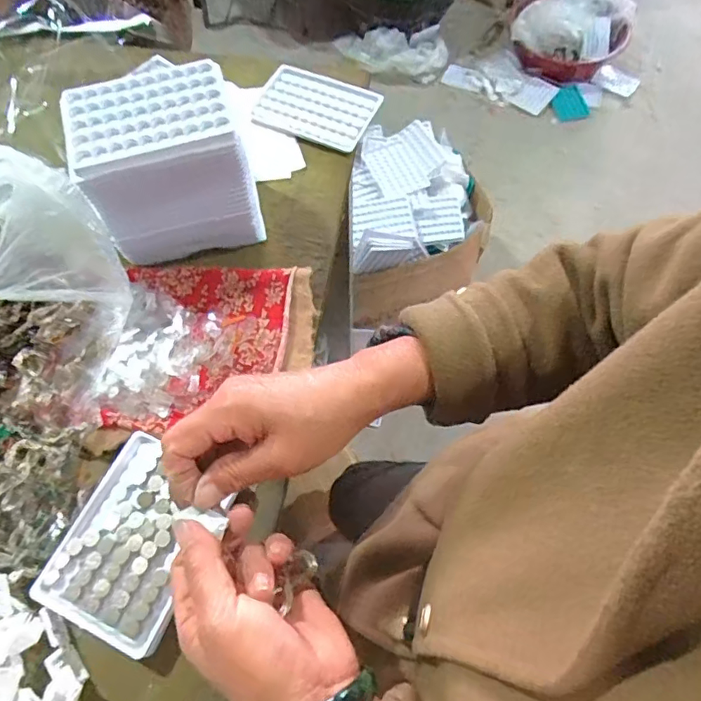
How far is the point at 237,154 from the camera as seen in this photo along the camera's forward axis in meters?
0.402

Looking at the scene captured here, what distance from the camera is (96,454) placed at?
40.7cm

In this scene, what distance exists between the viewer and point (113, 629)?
344 mm

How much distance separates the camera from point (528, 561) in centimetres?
23.3

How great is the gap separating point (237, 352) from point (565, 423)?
0.917ft

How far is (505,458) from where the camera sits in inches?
10.49

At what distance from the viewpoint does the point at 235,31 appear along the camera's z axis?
1.657m

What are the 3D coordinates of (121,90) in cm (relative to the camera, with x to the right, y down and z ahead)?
(-17.9, -20.3, 40.3)

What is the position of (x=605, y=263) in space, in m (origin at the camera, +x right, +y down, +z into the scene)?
(0.160, -0.055, 0.324)

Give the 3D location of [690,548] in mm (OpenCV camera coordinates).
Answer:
(92, 54, 140)

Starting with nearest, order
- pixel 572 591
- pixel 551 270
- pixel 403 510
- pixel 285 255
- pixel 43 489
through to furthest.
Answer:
pixel 572 591
pixel 551 270
pixel 43 489
pixel 403 510
pixel 285 255

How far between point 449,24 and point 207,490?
1725mm

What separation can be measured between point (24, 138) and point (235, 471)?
0.545 m

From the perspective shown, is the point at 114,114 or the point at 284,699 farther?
the point at 114,114

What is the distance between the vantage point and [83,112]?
39.4 centimetres

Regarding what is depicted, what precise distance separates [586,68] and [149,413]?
5.494 feet

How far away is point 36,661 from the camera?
1.170 ft

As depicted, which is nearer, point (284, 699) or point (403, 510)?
point (284, 699)

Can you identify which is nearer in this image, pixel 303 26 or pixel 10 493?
pixel 10 493

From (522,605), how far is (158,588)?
25.0 cm

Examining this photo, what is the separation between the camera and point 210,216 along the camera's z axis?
1.492 ft

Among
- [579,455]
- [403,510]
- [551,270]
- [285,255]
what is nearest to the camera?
[579,455]

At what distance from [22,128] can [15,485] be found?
44.1cm
